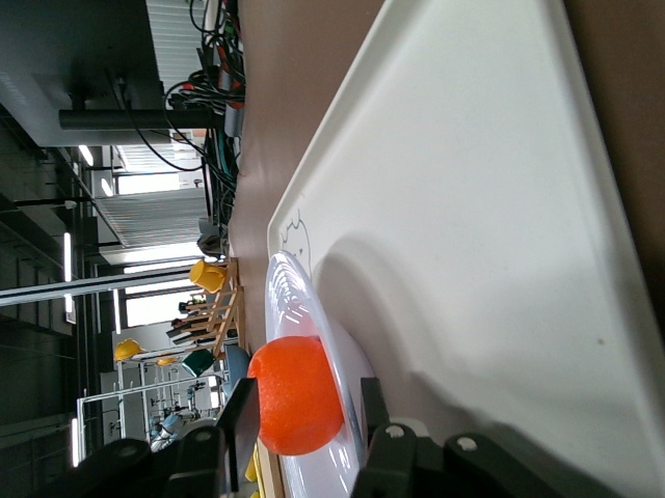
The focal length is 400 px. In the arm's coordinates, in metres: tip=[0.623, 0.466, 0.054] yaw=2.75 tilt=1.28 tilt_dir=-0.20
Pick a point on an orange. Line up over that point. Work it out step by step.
Orange: at (298, 399)
Spot straight below the gripper: (340, 390)
Offset right in the picture ≈ -0.054 m
Offset up in the picture ≈ -0.043 m
Picture right, in the arm's axes = (cos(yaw), sin(yaw)) = (cos(2.75), sin(2.75)) = (-0.924, 0.382)
Picture up, in the arm's axes = (-sin(yaw), cos(yaw)) = (-0.382, -0.924)
Move = offset right × picture right + offset up × picture up = -0.054 × (-0.924, 0.382) + (-0.043) × (-0.382, -0.924) = (0.066, 0.019) m
New position = tip + move = (0.623, 0.466) + (0.066, 0.019) = (0.689, 0.485) m
Distance to move = √(0.066² + 0.019²) = 0.069 m
Lined up before the move (within 0.02 m)? 0.069 ≥ 0.02, so no
